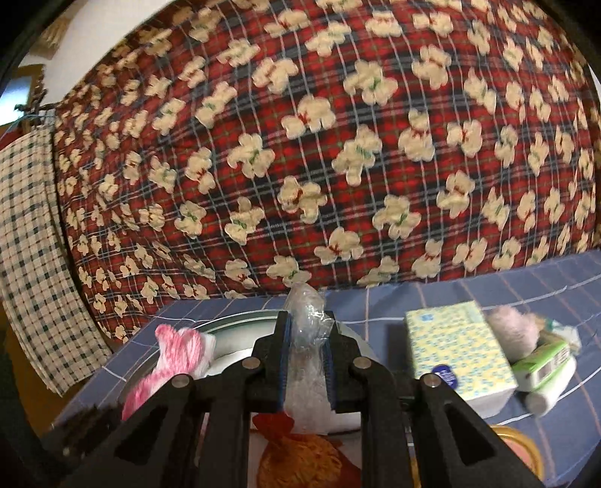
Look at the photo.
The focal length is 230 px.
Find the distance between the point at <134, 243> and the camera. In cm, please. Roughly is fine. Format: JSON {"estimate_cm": 48}
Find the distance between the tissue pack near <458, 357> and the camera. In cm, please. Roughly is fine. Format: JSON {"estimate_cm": 15}
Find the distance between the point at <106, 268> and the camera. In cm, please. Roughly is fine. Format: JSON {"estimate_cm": 53}
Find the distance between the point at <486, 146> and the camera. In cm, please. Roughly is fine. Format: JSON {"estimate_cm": 25}
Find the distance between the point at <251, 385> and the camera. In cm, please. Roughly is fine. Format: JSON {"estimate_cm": 7}
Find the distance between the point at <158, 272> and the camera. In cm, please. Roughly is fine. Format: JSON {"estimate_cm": 50}
